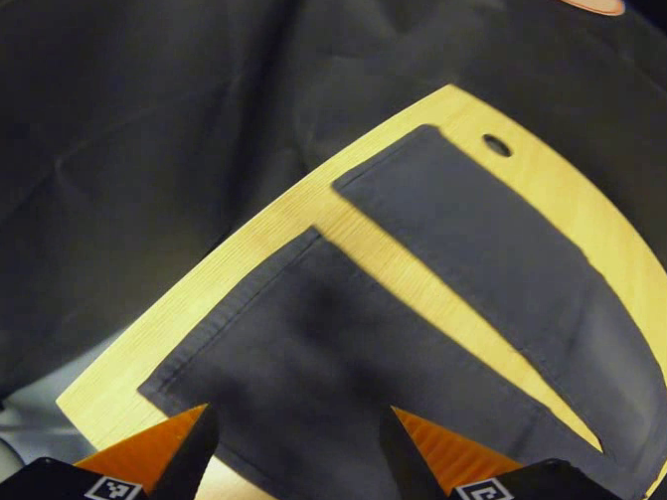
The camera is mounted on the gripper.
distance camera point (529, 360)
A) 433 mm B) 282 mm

B

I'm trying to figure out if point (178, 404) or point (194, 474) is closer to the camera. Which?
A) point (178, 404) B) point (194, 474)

B

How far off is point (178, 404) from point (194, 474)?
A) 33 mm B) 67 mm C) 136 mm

C

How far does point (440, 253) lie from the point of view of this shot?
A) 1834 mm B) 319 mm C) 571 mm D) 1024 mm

B

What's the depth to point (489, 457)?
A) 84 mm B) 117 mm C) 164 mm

A

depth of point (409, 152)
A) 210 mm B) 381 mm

B

